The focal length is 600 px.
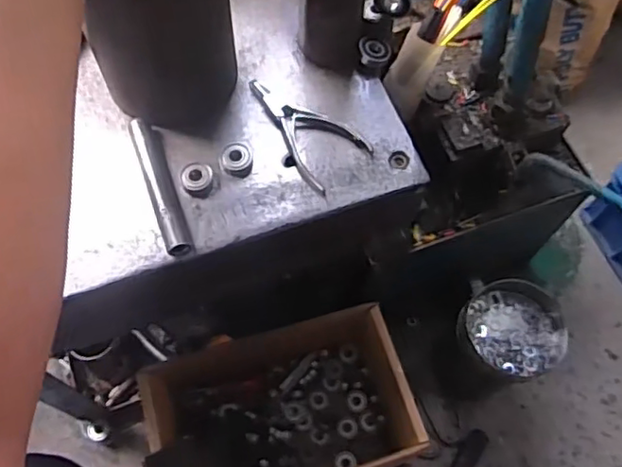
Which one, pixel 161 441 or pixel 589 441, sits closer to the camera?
pixel 161 441

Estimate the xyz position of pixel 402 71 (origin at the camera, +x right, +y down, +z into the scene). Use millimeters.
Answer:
(101, -180, 671)

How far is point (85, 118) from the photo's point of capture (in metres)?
0.58

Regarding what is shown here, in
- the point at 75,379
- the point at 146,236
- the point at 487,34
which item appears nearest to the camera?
the point at 146,236

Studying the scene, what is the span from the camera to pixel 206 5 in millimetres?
501

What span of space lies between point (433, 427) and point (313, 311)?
25.1 cm

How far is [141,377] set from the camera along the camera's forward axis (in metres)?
0.73

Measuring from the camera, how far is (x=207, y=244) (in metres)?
0.54

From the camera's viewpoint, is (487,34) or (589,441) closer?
(487,34)

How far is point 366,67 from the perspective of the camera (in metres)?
0.63

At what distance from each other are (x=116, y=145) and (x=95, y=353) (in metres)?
0.39

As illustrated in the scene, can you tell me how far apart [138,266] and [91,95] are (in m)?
0.19

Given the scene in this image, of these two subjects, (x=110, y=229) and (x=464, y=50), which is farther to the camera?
(x=464, y=50)

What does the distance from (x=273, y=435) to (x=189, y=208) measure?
1.414 ft

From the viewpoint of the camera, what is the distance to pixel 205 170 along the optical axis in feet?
1.84

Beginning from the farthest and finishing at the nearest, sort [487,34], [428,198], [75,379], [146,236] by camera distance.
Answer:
1. [75,379]
2. [428,198]
3. [487,34]
4. [146,236]

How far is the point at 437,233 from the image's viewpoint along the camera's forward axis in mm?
759

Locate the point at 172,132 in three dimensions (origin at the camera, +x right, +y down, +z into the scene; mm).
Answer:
(-134, -98, 586)

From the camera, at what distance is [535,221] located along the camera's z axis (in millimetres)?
953

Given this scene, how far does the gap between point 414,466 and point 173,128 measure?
23.87 inches

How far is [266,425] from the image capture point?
852 mm

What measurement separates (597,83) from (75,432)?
1110 millimetres

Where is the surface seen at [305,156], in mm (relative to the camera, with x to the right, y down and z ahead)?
(-5, -74, 583)
